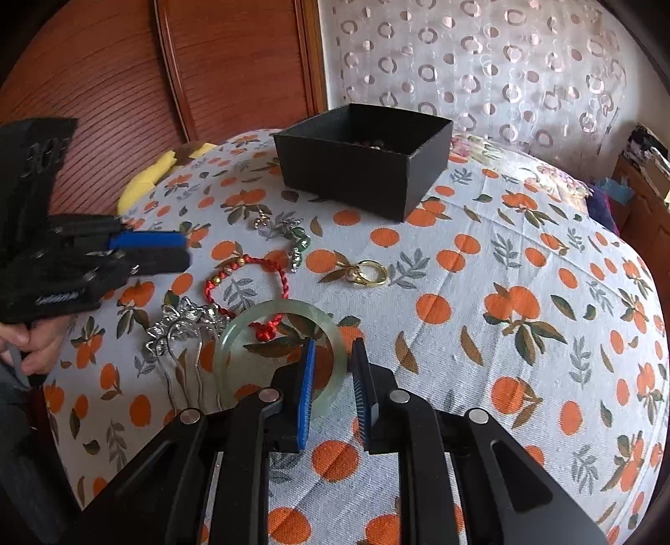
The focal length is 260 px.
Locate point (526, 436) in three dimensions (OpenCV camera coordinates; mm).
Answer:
(99, 79, 86)

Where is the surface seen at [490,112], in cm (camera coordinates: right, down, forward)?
(113.9, -124.2, 131.1)

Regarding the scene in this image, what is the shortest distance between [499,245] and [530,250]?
1.24 inches

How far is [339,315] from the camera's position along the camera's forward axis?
145 mm

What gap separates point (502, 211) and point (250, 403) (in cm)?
24.2

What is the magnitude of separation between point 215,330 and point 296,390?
0.08 m

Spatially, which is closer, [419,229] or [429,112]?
[419,229]

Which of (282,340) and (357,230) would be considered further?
(357,230)

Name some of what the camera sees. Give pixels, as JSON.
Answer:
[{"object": "red cord bracelet", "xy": [247, 276]}, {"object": "wooden wardrobe", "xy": [168, 75]}, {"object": "pale green jade bangle", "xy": [251, 323]}]

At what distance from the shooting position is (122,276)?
0.11 meters

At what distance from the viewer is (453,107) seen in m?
1.46

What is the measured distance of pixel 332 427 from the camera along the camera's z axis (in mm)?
107

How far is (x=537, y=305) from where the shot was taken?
0.435ft

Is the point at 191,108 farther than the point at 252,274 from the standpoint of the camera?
Yes

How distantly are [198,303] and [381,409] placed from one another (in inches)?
5.48

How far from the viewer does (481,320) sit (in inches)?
5.24

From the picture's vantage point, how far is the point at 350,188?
19.3 cm

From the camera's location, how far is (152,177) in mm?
441
